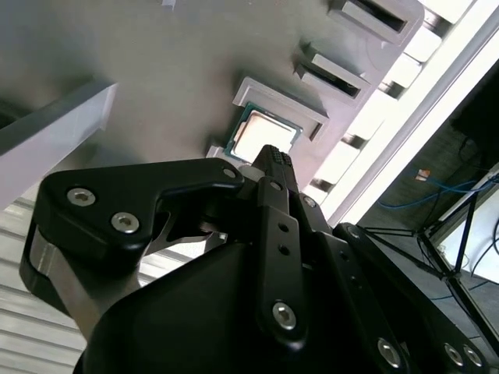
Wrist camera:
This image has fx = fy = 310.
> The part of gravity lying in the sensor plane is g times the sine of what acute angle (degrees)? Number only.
33
